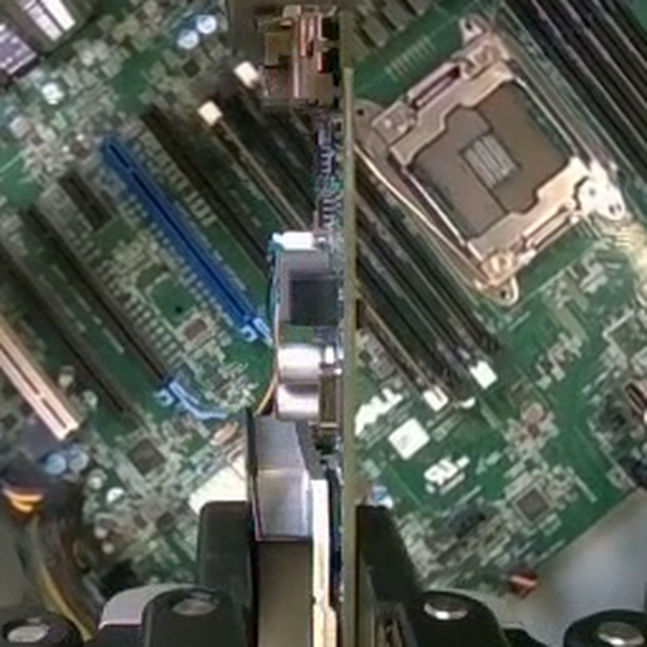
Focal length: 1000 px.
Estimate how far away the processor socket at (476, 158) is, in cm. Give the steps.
True span ≈ 8.2 cm
Endpoints: (420, 85), (545, 247)
Span in the image = √((545 − 420)² + (247 − 85)²) = 205 px
Depth = focal length × true span ÷ span in the image = 1000 × 8.2 ÷ 205 = 40.0 cm
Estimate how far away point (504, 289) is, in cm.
40.1
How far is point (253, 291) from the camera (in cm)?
39.8
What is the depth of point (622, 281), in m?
0.40
